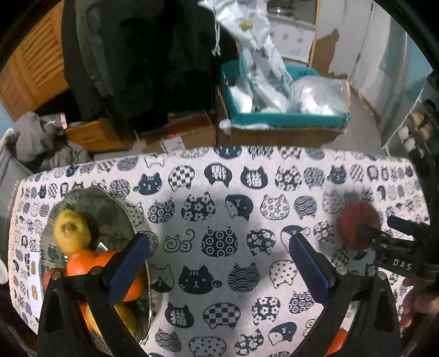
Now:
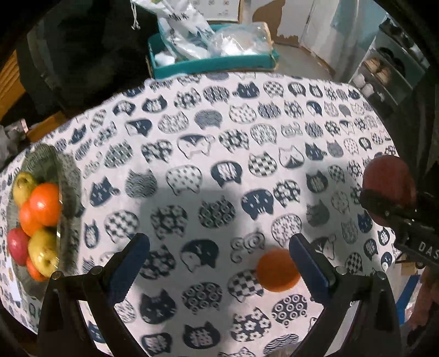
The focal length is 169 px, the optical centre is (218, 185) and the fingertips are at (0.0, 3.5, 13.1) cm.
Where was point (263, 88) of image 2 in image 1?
[350, 172]
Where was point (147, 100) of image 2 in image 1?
[245, 170]
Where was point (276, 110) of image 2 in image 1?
[356, 197]
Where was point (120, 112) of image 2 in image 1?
[215, 180]
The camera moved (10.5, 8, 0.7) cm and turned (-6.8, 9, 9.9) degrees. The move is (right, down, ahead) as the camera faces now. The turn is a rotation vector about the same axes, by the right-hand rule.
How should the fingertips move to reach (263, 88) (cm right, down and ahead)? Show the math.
Match in image 1: (350, 172)
Lens distortion: too large to triangulate
Estimated depth ≈ 24.8 cm
Right of the camera ≈ 7.8 cm
Down from the camera ≈ -16.7 cm
Offset = (right, down, depth) - fingertips = (7.8, -16.7, 24.8) - (0.0, 3.5, 13.1) = (7.8, -20.2, 11.7) cm
Is that point where the fingertips would close? no
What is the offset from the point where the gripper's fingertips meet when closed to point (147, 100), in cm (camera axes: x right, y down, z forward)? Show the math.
Match in image 1: (245, 170)
Lens distortion: too large to triangulate
Estimated depth ≈ 22.0 cm
Right of the camera ≈ -11.0 cm
Down from the camera ≈ -13.0 cm
Offset = (right, down, depth) - fingertips = (-11.0, -13.0, 22.0) - (0.0, 3.5, 13.1) = (-11.0, -16.5, 8.9) cm
Is that point where the fingertips would close? no
